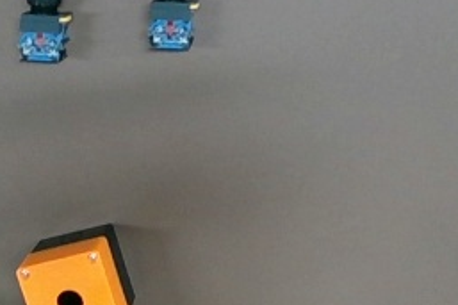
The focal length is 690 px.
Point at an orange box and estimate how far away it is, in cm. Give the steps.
Location: (75, 284)
Edges: (27, 304), (127, 273)
Size in the image = sqrt((127 - 27)^2 + (304 - 273)^2) = 105 px
True size: about 8.7 cm
Depth = focal length * true size / size in the image = 690 * 8.7 / 105 = 57.2 cm
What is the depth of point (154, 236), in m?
0.625
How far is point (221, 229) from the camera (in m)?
0.624
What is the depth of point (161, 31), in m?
0.566
